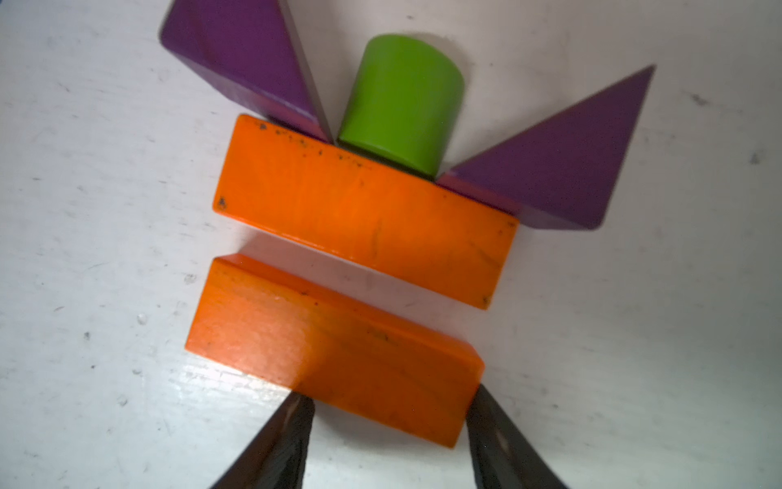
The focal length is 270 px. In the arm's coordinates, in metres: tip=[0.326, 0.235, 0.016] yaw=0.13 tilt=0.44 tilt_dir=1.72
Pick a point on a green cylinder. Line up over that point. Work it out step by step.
Green cylinder: at (402, 97)
Going straight down, the gripper lands at: (389, 399)
Offset right in the image ≈ 0.004 m
Offset up in the image ≈ 0.089 m
Image right, in the arm's axes = (cos(yaw), sin(yaw)) = (cos(0.13), sin(0.13)) = (0.992, 0.130)
Image up, in the arm's axes = (-sin(yaw), cos(yaw)) = (-0.130, 0.992)
Move = offset right × image right + offset up × image up = 0.004 × (0.992, 0.130) + 0.089 × (-0.130, 0.992) = (-0.008, 0.089) m
Goal = tip + move = (0.326, 0.235) + (-0.008, 0.089) = (0.318, 0.324) m
Length of the move = √((-0.008)² + 0.089²) = 0.089 m
Already lined up (within 0.02 m)? 0.089 ≥ 0.02, so no
